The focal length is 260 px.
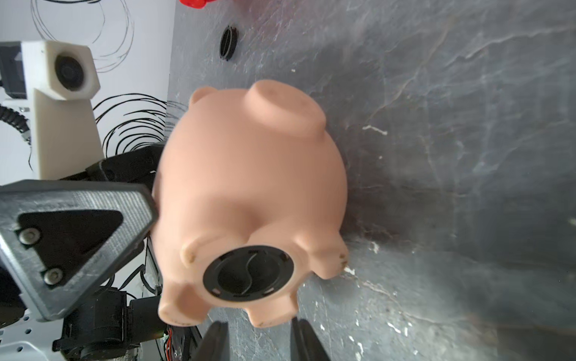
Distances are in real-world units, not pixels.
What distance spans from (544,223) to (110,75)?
0.73 m

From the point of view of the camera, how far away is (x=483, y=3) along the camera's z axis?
111 millimetres

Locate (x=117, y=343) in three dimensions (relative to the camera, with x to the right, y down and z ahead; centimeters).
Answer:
(-24.6, 21.9, 33.5)

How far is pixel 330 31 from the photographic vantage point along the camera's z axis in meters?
0.17

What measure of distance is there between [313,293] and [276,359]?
6.9 cm

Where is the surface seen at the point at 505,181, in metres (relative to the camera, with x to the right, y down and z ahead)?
(0.077, 0.000, 0.101)

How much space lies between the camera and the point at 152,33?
1.974ft

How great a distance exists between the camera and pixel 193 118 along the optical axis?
10.8 cm

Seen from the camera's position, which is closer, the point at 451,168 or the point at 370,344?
the point at 451,168

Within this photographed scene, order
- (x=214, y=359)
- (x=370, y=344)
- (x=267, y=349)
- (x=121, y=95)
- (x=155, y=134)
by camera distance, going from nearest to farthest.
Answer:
1. (x=214, y=359)
2. (x=370, y=344)
3. (x=267, y=349)
4. (x=121, y=95)
5. (x=155, y=134)

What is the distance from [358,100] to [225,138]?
8.7cm

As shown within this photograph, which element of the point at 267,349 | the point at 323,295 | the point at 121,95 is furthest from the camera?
the point at 121,95

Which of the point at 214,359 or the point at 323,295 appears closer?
the point at 214,359

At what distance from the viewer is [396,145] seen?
134mm

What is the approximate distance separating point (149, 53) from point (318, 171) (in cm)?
67.6

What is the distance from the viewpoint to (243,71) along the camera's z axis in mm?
272

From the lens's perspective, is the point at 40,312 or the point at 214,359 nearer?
the point at 214,359

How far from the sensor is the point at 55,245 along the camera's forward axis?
0.367 ft

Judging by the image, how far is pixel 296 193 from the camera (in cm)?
10.4

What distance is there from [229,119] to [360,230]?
0.09m

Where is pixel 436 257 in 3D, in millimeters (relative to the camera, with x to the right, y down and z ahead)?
(62, 31, 116)

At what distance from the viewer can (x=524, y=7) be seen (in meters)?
0.10

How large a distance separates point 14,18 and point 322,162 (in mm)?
726
